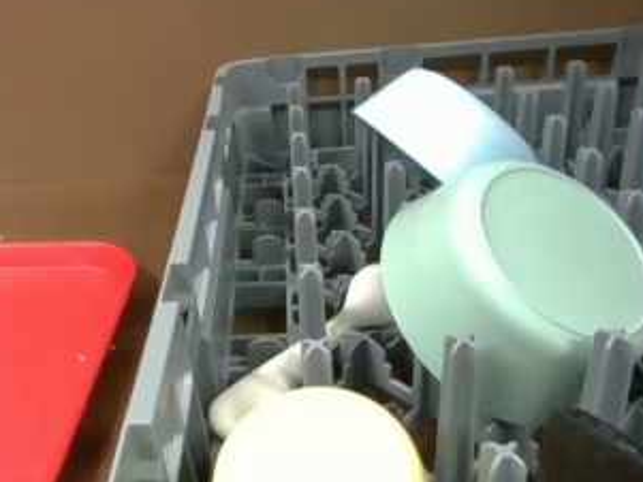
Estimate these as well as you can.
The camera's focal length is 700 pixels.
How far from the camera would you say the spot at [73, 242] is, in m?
Roughly 0.521m.
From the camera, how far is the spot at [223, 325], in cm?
It's 37.7cm away.
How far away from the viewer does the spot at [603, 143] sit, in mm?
It's roughly 542mm from the lens.
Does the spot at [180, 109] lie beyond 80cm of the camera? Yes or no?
No
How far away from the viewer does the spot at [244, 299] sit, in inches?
The spot at [244, 299] sits about 17.0in away.
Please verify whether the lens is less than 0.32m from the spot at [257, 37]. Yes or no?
No
